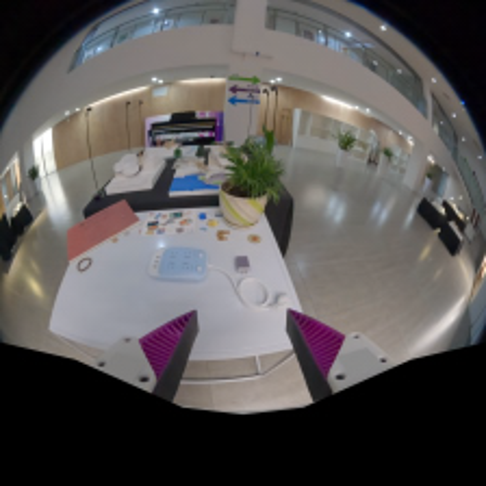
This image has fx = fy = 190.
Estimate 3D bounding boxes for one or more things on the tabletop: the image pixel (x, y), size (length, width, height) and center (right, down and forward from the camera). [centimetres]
blue power strip: [170, 263], [18.0, 10.7, 3.8], [-19.2, 6.8, 54.4] cm

